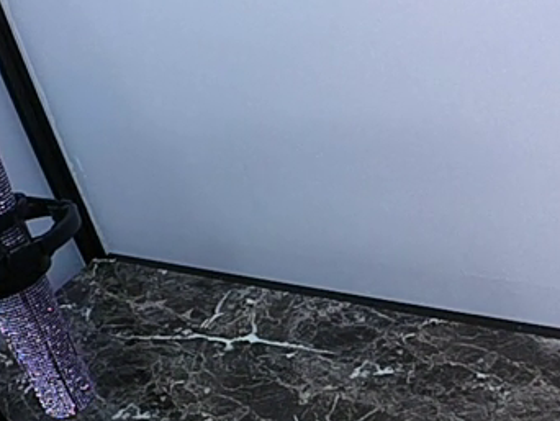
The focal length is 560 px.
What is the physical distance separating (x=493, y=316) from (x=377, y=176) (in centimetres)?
20.2

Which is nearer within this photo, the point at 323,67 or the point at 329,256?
the point at 323,67

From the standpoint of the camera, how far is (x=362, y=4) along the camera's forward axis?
483 mm

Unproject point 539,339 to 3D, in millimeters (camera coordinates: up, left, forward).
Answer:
(-123, -265, 517)

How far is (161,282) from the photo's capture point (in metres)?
0.754

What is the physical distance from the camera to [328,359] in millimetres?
562

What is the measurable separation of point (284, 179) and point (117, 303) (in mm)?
292

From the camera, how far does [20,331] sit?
0.287 meters

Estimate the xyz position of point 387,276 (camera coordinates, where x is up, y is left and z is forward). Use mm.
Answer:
(-73, -123, 631)

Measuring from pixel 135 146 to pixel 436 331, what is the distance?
1.468ft

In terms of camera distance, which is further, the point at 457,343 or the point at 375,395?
the point at 457,343

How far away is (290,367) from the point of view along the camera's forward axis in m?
0.562

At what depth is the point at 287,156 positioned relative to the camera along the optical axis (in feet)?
2.018

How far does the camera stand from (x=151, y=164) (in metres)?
0.732

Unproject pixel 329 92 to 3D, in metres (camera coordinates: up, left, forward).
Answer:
(0.116, -0.051, 0.549)

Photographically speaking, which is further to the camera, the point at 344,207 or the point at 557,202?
the point at 344,207

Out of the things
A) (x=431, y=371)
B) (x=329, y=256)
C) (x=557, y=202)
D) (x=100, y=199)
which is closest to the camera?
(x=557, y=202)

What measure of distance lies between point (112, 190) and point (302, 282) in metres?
0.317

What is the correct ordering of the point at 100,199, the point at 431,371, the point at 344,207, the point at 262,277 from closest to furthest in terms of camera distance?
the point at 431,371
the point at 344,207
the point at 262,277
the point at 100,199

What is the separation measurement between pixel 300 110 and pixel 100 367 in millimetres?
371

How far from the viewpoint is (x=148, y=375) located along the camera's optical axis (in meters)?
0.591

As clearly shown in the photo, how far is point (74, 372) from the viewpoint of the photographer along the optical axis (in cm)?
31.3

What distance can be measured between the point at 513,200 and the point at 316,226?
231mm
